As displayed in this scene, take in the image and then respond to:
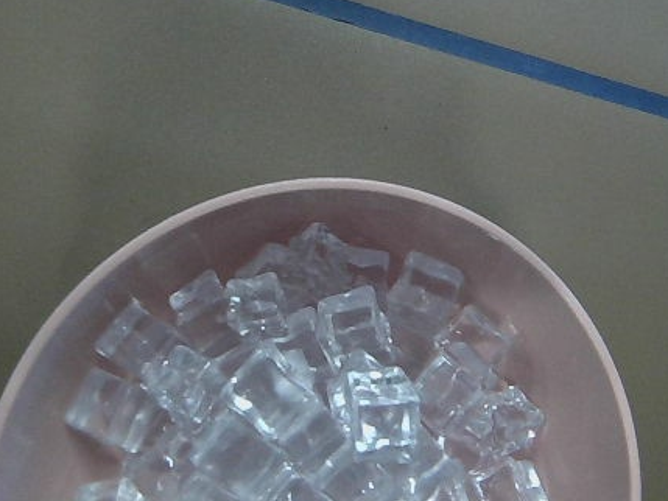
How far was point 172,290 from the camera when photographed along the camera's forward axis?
0.263 meters

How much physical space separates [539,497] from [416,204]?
0.128m

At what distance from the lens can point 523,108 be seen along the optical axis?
327 millimetres

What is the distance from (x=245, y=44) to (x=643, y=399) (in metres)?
0.244

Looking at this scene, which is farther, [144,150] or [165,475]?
[144,150]

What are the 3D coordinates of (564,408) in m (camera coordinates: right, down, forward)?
(0.083, 0.057, 0.261)

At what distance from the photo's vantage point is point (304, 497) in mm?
253

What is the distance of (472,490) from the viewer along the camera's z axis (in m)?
0.271

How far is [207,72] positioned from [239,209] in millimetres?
111

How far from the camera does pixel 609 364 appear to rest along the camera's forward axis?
23.1 cm

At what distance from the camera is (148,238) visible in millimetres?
210

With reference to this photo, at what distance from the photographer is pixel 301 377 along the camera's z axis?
25.7cm

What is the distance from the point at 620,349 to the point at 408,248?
0.133 m

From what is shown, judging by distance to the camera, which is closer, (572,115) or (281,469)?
(281,469)

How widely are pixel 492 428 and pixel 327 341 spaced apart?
73 mm

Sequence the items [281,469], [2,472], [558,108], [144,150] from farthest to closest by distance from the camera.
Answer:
[558,108]
[144,150]
[281,469]
[2,472]

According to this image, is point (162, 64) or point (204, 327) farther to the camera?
point (162, 64)

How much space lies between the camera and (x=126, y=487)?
258 millimetres

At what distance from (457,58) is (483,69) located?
13 mm

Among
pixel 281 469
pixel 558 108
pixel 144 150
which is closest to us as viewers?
pixel 281 469

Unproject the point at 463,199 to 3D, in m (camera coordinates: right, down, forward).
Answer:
(0.058, -0.023, 0.324)

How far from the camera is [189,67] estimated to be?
30.6cm

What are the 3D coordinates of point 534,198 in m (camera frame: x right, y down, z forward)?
(0.092, -0.024, 0.329)
